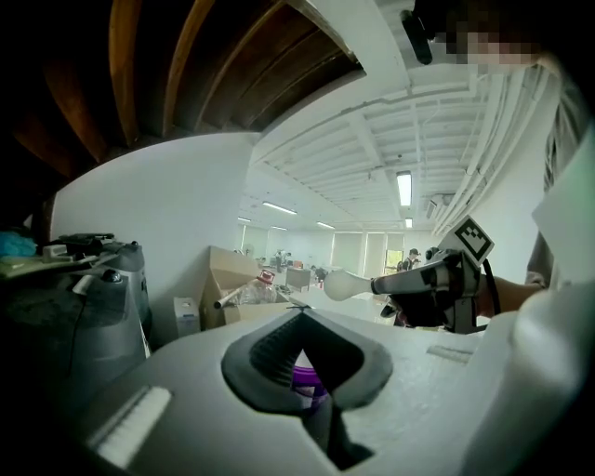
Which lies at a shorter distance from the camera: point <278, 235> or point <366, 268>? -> Going with point <366, 268>.
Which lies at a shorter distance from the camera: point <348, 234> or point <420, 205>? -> Going with point <420, 205>.
